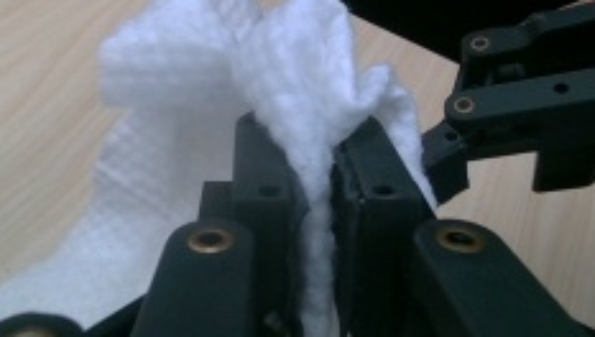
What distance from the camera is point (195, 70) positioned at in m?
0.11

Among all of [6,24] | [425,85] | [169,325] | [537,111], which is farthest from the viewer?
[425,85]

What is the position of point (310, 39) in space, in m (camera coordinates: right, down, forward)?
(0.002, -0.024, 0.102)

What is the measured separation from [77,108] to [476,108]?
0.741 feet

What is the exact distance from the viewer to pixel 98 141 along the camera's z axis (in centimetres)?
28.6

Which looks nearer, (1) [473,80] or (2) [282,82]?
(2) [282,82]

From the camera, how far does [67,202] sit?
0.26 m

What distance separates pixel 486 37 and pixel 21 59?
0.26 metres

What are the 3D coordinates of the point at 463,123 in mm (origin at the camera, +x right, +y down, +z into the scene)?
(42, -12, 146)

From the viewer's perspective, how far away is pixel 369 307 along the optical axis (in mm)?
81

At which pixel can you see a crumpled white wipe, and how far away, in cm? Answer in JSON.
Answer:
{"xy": [220, 65], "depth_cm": 10.8}

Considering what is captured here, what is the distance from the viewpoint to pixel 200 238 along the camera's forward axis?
0.07 meters

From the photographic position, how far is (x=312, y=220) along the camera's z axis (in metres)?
0.09

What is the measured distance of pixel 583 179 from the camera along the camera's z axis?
178 millimetres

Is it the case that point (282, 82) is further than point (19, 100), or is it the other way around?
point (19, 100)

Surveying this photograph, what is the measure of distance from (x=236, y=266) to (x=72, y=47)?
0.30 metres

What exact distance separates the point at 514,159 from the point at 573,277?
8.1cm

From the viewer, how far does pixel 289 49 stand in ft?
0.32
